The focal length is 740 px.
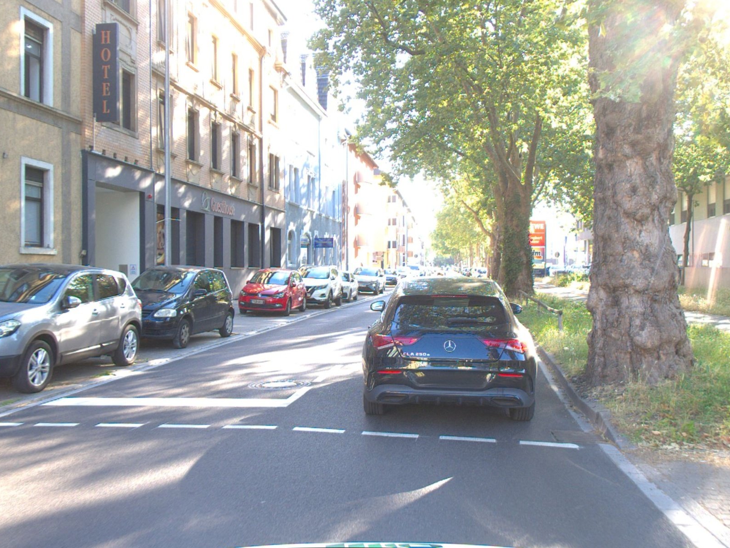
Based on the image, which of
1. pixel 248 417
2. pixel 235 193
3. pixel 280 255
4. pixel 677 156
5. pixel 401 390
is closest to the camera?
pixel 401 390

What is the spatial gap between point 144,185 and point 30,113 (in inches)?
229

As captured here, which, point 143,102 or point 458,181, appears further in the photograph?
point 458,181

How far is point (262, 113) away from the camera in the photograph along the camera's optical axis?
36.1 meters

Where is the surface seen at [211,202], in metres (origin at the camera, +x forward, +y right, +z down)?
(28.74, -6.01, -2.69)

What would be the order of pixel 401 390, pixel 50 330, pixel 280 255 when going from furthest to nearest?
pixel 280 255, pixel 50 330, pixel 401 390

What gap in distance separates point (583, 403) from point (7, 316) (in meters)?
7.12

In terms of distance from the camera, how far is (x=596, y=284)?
9.04 meters

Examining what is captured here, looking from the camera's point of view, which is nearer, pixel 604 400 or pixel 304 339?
pixel 604 400

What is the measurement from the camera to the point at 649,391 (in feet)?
26.6

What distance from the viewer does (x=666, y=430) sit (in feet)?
22.6

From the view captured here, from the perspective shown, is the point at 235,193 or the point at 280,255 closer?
the point at 235,193

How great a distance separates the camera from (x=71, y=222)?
18.8m

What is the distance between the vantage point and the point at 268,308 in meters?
23.5

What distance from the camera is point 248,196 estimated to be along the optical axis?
33989 millimetres

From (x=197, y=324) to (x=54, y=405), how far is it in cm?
634

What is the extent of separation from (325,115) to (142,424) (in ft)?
145

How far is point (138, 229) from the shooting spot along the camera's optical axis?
22.7 metres

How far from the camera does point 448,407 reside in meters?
7.00

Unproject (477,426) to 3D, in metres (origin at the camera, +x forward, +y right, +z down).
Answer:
(7.12, 1.08, 1.40)

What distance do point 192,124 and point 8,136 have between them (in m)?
11.8

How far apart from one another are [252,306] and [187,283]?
21.8 ft

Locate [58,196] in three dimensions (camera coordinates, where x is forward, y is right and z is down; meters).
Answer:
(18.17, -7.64, -1.85)
